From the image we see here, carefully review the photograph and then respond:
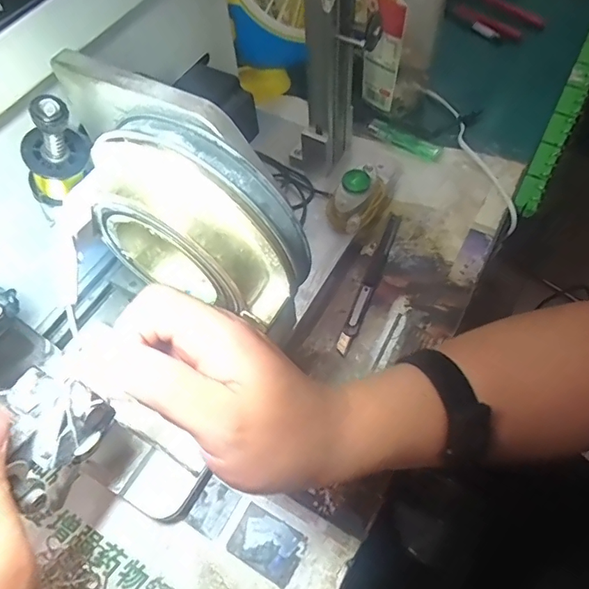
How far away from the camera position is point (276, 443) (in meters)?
0.210

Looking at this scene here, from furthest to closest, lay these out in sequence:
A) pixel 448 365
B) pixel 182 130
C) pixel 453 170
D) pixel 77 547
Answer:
pixel 453 170 → pixel 77 547 → pixel 448 365 → pixel 182 130

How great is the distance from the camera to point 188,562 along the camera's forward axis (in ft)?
1.000

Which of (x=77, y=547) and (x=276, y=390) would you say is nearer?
(x=276, y=390)

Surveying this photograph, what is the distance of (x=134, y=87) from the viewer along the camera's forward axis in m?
0.214

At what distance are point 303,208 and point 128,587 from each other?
0.301m

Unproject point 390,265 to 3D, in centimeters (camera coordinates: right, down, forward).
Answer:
(8.2, -2.5, 40.3)

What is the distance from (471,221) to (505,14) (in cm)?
31.6

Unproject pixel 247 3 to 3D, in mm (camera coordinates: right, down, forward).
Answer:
(-42, -263, 429)

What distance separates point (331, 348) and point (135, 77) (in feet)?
0.758

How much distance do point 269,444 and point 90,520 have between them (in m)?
0.188

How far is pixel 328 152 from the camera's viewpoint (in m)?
0.415

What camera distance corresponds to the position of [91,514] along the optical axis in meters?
0.323

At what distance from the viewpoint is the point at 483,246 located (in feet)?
1.321

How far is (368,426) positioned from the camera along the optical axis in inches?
9.23

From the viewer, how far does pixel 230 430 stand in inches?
7.93

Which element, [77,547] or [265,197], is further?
[77,547]

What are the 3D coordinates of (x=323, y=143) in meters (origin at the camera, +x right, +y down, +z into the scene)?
(0.024, -0.127, 0.398)

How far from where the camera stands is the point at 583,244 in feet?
3.712

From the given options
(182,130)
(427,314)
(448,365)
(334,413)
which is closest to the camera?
(182,130)

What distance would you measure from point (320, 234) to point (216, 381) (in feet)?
0.711

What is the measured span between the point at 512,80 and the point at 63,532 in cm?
62.8
